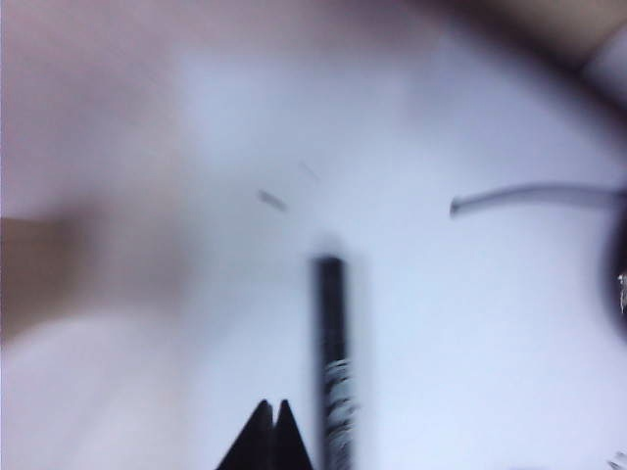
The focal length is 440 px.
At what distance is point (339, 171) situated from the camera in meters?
0.223

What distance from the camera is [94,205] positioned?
0.239 meters

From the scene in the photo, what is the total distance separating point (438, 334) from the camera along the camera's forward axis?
9.02 inches

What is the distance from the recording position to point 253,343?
240 mm

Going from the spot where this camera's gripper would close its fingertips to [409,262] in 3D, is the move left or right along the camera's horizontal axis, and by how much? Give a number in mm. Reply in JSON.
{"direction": "right", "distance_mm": 55}

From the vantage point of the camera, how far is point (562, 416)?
0.228 metres

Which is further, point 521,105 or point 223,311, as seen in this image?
point 223,311

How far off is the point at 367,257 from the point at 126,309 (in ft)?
0.441

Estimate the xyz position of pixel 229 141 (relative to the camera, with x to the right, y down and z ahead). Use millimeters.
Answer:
(-45, -47, 226)

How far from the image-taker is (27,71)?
231 millimetres

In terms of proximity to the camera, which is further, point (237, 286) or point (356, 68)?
point (237, 286)

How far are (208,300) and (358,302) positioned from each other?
0.080 m

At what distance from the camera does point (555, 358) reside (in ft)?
0.738

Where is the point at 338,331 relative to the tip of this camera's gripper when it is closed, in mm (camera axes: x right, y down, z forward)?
(19, 14, 136)

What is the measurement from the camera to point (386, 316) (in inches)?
9.09

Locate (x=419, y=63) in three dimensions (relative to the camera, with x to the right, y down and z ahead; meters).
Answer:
(0.048, -0.081, 0.211)

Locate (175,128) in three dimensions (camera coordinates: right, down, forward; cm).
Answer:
(-7.3, -5.4, 22.8)

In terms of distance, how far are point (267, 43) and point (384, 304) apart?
14.2 centimetres

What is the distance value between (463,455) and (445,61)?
20.0 cm

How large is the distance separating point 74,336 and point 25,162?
9.8 centimetres

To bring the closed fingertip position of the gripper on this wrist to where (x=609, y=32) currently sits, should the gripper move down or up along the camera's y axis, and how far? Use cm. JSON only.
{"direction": "up", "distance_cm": 10.0}

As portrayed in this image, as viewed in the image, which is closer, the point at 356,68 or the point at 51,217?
the point at 356,68

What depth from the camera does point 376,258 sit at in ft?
0.747

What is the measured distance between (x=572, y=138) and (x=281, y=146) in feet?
0.455

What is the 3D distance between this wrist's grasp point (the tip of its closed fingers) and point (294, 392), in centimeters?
15.2
